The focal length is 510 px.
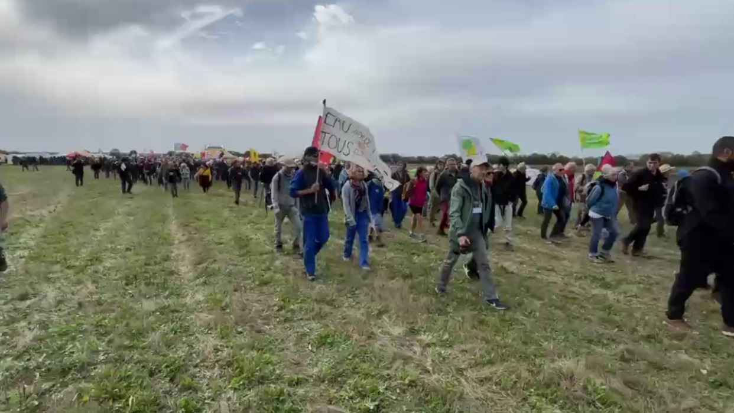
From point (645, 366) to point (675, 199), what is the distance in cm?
221

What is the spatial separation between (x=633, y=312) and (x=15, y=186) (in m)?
32.0

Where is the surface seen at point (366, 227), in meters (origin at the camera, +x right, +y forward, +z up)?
(-0.01, 8.41, -0.35)

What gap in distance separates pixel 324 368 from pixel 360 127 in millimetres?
4516

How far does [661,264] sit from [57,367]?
31.9 feet

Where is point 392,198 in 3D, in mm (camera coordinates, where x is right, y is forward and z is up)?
(702, 14016, 226)

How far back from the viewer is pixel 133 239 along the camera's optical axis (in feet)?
36.4

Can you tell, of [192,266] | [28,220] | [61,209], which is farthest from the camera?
[61,209]

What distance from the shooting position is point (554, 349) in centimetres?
505

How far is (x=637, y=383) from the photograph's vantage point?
438 cm

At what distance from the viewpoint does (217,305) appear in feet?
20.7

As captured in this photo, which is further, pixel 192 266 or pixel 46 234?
pixel 46 234

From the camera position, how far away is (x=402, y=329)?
5.60 meters

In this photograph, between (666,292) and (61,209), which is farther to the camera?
(61,209)

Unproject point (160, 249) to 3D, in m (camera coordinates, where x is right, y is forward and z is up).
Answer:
(-4.04, 10.03, -0.84)

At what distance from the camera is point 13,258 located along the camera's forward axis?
895 centimetres

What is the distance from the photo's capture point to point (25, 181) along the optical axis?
33.2 metres

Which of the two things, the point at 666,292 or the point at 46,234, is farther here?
the point at 46,234

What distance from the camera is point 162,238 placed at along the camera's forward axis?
11.3 metres

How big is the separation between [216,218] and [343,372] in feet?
36.2

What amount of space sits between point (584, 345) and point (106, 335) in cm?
490

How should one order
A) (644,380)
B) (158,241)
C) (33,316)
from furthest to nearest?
(158,241) → (33,316) → (644,380)

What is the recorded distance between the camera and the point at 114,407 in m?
3.81
